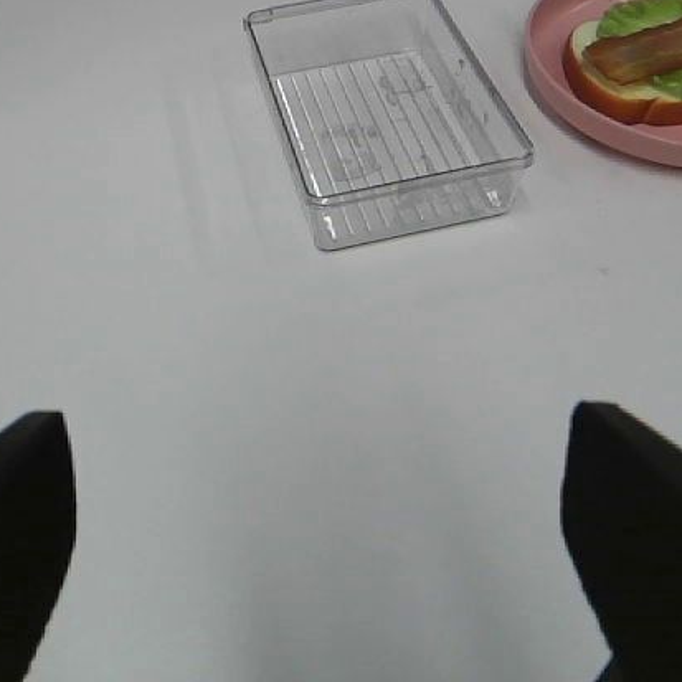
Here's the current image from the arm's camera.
With respect to the gripper tips, the lateral displacement of the container at column 405, row 144 is 0.07 m to the right.
In the gripper's forward direction, the gap from the tips to the container at column 405, row 144 measures 0.42 m.
